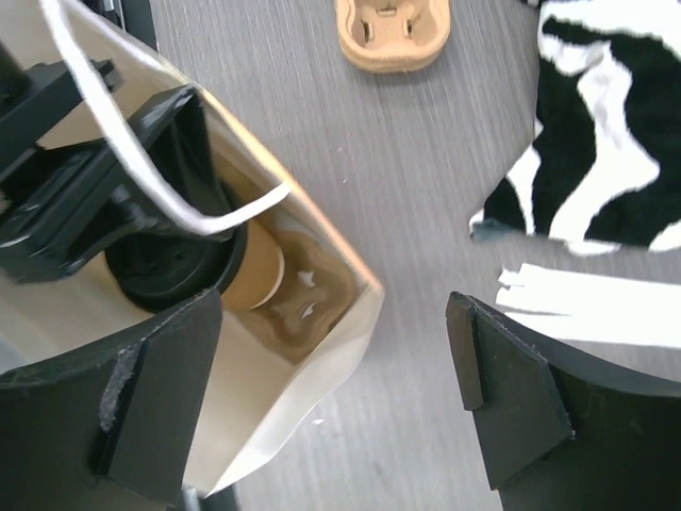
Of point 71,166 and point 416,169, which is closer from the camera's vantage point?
point 71,166

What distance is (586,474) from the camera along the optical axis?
71 mm

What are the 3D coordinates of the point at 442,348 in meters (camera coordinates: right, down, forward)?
(0.104, 0.097, 0.431)

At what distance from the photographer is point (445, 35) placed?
0.386m

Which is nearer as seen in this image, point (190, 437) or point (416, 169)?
point (190, 437)

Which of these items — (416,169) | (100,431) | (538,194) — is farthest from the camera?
(416,169)

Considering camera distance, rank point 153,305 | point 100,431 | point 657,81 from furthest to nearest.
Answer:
point 657,81
point 153,305
point 100,431

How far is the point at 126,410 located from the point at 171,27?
1.600ft

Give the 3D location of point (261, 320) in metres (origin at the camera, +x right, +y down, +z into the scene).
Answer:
(-0.080, 0.065, 0.411)

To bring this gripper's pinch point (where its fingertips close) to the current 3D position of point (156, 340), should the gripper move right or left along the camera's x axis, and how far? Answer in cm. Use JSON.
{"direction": "left", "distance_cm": 4.2}

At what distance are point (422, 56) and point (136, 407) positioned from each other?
38.7 cm

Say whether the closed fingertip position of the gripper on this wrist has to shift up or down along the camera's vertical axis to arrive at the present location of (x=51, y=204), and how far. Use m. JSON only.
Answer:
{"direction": "up", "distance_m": 0.032}

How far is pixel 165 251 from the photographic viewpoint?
229 mm

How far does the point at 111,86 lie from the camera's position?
0.529 feet

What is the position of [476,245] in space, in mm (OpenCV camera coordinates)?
(141, -10, 437)

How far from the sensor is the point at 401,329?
43.3 cm

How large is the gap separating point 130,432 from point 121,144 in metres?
0.090

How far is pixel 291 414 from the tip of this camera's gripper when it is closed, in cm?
6.6

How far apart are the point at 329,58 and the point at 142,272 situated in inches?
13.00

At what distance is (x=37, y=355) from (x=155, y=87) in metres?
0.127

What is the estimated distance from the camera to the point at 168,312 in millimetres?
121

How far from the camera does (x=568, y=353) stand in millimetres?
93

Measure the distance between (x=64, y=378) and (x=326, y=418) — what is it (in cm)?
38.7

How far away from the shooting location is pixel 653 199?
0.339 metres

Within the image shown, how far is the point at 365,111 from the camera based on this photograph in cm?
44.8

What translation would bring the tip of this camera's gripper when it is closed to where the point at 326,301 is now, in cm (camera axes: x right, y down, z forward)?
(-1.3, 2.9, 27.4)

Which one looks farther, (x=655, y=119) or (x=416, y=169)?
(x=416, y=169)
